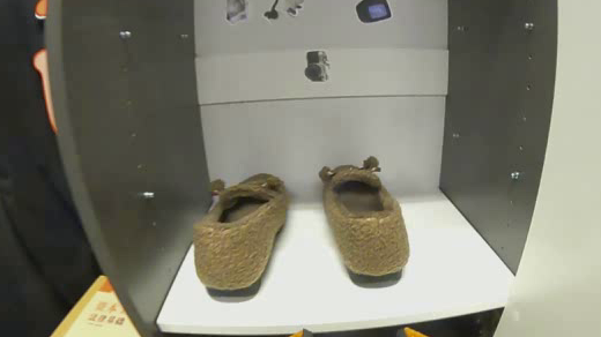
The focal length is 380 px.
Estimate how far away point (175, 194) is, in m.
0.36
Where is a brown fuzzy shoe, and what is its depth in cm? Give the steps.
Position in the image: (364, 211)
Edges: (330, 229), (400, 211)
Apparent size = sqrt((400 - 330)^2 + (229 - 211)^2) = 72 px
True size: about 6.6 cm
Distance = focal length * true size / apparent size = 380 * 6.6 / 72 = 34.8 cm
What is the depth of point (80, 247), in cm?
74.2
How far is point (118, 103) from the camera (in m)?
0.24
